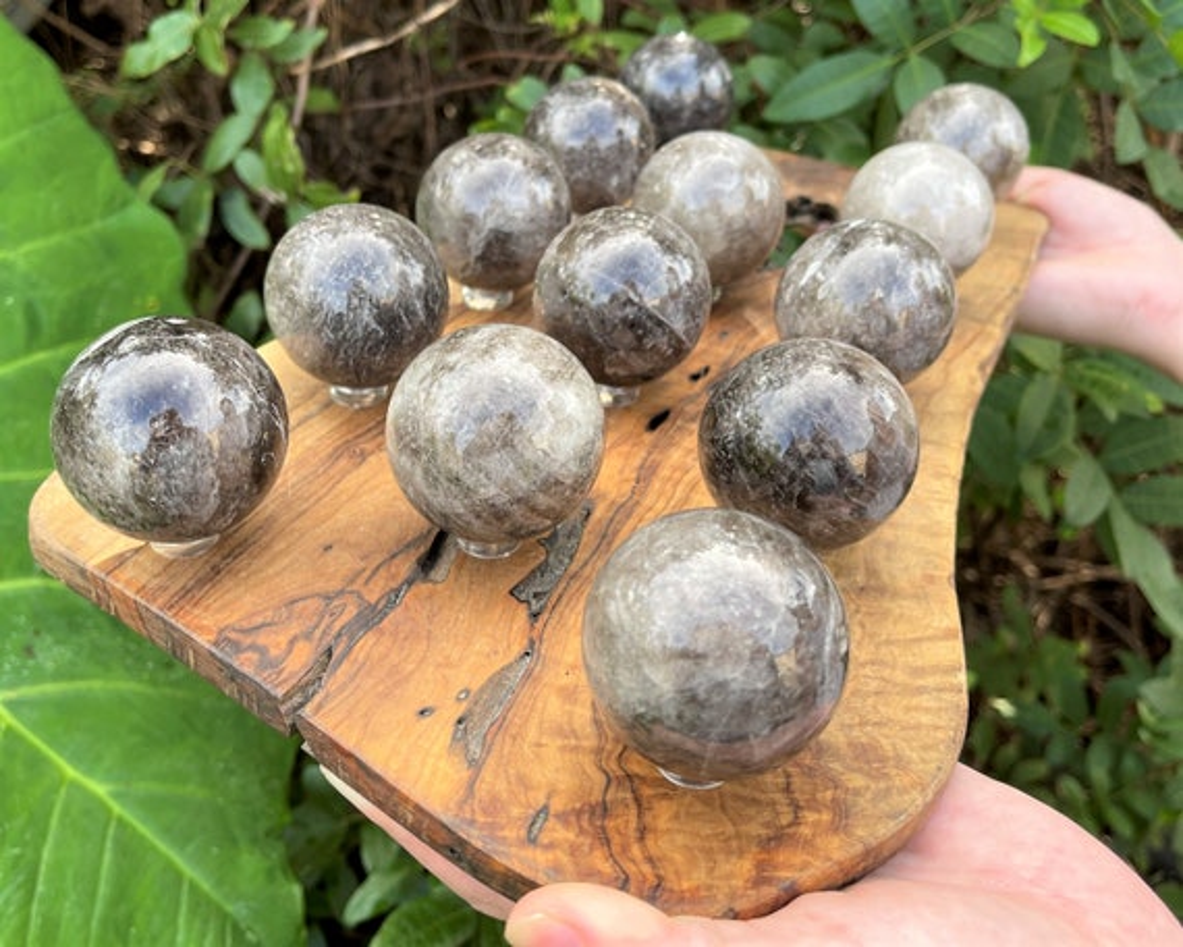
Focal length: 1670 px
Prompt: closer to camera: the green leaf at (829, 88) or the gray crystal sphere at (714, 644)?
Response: gray crystal sphere

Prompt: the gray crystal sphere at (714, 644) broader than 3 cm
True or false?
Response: True.

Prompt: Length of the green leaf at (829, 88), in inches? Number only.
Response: 1.8

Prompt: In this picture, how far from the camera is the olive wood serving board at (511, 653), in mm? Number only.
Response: 380

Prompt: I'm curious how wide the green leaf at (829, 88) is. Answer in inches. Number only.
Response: 0.7

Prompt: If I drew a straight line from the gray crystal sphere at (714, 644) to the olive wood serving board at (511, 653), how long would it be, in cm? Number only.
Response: 6.8

